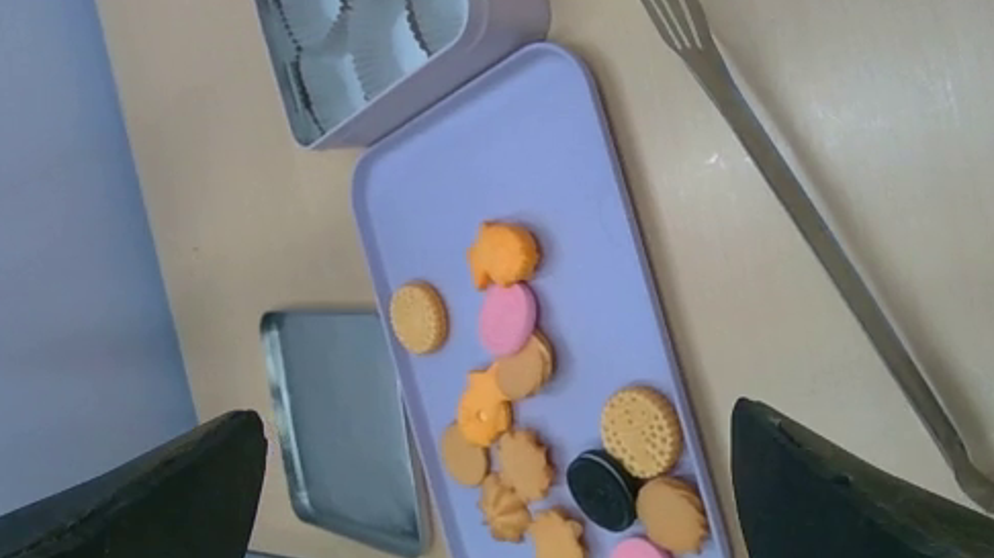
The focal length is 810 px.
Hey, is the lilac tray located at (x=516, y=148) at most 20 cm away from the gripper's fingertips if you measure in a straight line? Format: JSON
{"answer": false}

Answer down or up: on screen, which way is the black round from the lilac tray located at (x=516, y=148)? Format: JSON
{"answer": "down"}

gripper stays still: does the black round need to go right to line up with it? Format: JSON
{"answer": false}

